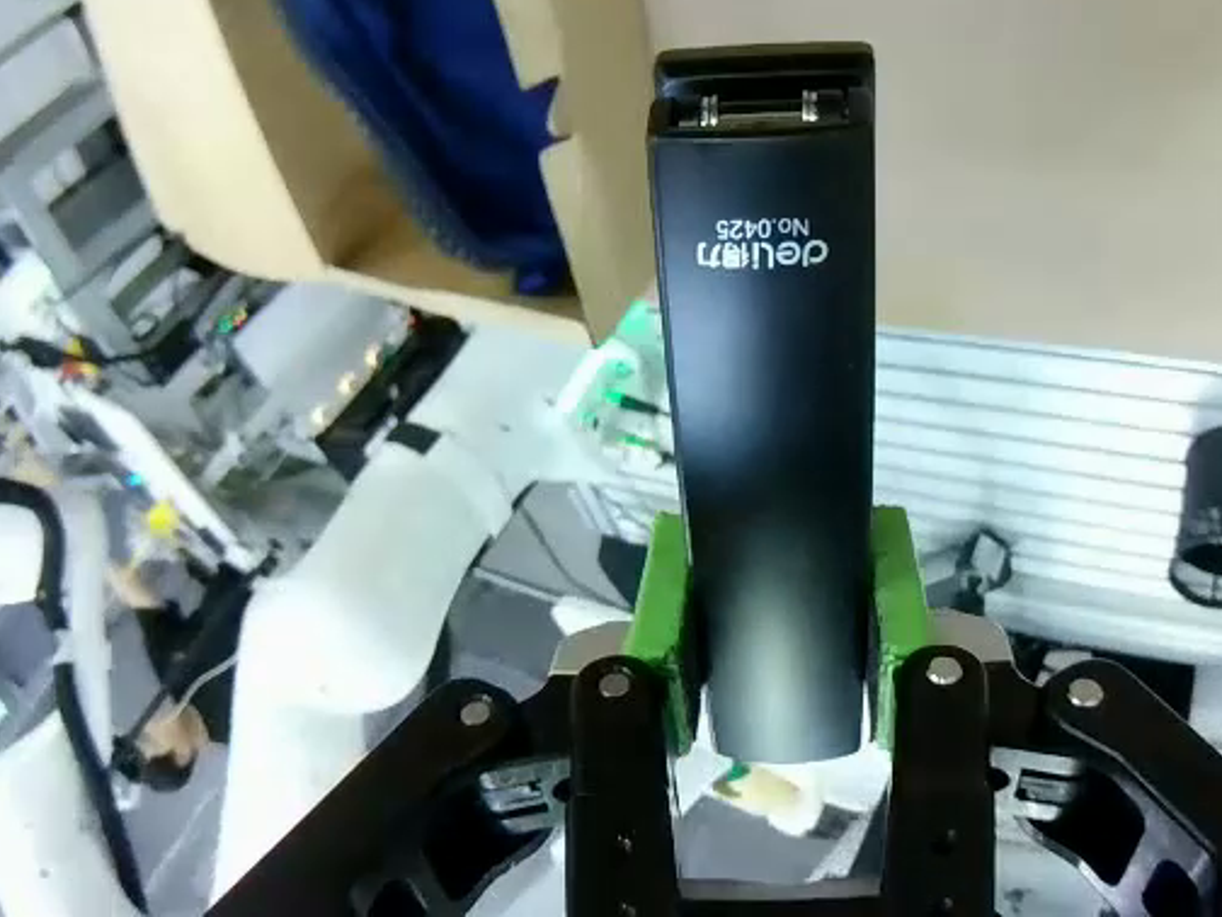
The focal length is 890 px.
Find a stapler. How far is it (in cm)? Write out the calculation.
Position in the image: (762, 362)
Opposite edges: (672, 403), (874, 403)
Size in pixels = 874 - 672 = 202 px
Actual size ≈ 2.7 cm
Distance from the camera = focal length * actual size / size in pixels = 890 * 2.7 / 202 = 11.9 cm
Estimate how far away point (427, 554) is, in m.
0.603
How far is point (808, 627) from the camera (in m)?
0.128
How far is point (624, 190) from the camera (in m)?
0.372
